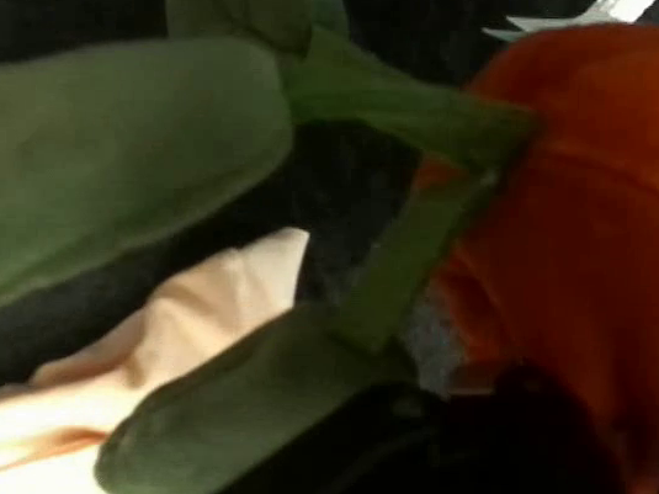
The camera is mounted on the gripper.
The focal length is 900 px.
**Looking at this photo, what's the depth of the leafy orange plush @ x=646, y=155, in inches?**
5.1in.

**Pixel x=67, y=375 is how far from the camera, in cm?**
27.1cm.

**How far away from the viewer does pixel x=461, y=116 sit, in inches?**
5.5in.

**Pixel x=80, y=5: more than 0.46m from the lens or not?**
No.

